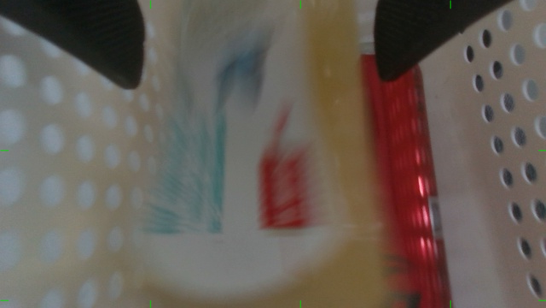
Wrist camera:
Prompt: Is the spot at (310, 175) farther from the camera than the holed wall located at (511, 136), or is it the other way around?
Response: spot at (310, 175)

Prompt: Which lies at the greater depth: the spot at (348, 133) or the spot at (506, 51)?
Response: spot at (348, 133)

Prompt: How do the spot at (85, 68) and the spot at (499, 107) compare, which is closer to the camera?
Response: spot at (499, 107)

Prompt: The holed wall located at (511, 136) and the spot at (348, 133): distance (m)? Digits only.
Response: 0.074

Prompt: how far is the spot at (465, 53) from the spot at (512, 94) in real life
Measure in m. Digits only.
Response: 0.034

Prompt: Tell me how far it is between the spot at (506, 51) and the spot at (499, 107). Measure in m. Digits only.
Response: 0.026

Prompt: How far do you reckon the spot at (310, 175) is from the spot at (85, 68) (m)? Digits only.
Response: 0.145

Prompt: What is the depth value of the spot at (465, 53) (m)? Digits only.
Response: 0.195

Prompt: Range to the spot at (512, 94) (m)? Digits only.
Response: 0.174

